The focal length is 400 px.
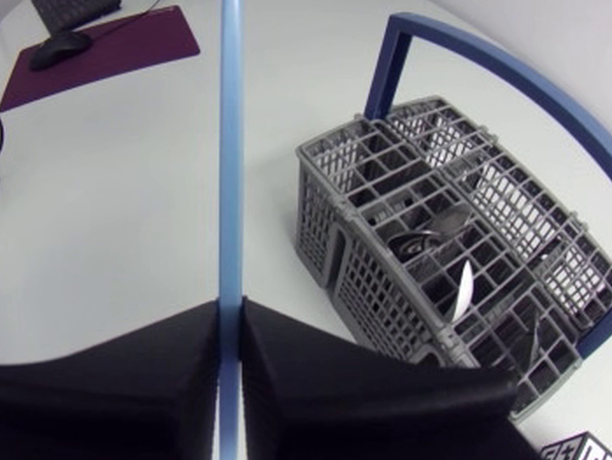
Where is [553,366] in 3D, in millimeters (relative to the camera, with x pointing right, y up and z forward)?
(136, -73, 176)

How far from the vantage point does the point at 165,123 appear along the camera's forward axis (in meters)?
0.458

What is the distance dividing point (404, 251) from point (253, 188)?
8.55 inches

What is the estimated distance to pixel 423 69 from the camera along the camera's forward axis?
0.569 meters

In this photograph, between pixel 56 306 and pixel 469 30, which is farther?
pixel 469 30

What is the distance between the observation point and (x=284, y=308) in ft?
1.063

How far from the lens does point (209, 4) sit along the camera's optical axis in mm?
703

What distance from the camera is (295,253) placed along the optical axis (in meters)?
0.357

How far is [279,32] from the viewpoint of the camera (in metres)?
0.619

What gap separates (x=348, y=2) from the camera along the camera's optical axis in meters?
0.723

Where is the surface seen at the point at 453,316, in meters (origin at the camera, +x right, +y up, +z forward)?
(0.073, -0.042, 0.183)

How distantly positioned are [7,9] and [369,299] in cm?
281.7

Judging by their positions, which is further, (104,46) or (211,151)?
(104,46)

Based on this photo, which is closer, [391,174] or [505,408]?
[505,408]

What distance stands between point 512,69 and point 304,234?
0.671 feet

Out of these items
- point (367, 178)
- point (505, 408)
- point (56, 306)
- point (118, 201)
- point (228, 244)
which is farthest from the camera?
point (118, 201)

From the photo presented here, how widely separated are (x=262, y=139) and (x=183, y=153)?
0.092 m

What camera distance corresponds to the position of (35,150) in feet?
1.389

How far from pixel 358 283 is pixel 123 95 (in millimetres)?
429

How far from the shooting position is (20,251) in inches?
13.04

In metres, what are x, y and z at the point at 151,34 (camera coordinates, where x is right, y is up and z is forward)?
(-0.265, 0.351, 0.612)

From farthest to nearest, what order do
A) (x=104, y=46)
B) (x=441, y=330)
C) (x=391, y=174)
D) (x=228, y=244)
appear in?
(x=104, y=46) > (x=391, y=174) > (x=441, y=330) > (x=228, y=244)

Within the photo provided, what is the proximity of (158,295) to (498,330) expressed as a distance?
262mm
